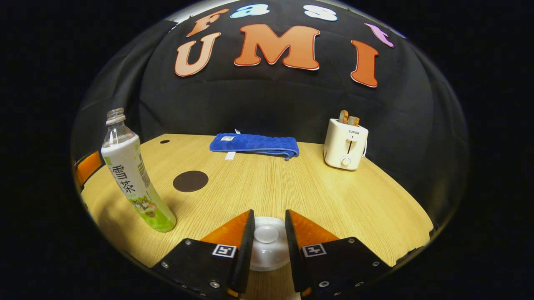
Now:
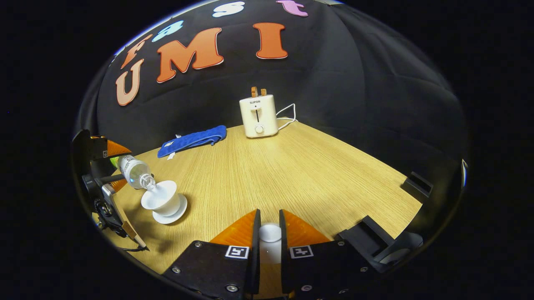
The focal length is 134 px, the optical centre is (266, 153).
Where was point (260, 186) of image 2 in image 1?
[360, 233]
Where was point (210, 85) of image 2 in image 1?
[296, 89]
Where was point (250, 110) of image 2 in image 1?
[346, 138]
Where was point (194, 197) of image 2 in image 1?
hidden
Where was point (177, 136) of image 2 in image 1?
[236, 131]
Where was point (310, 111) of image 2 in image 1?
[377, 149]
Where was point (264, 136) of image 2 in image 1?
[345, 168]
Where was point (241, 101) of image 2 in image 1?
[336, 124]
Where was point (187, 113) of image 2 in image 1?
[259, 111]
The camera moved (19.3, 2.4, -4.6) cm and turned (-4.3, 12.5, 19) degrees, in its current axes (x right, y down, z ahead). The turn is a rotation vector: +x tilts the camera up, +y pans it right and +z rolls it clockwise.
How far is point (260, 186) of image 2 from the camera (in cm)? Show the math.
Match in image 1: (360, 233)
Lens distortion: too large to triangulate
Estimated depth ≈ 25.1 cm
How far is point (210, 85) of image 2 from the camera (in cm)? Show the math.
Match in image 1: (296, 89)
Lens distortion: too large to triangulate
Estimated depth ≈ 56.0 cm
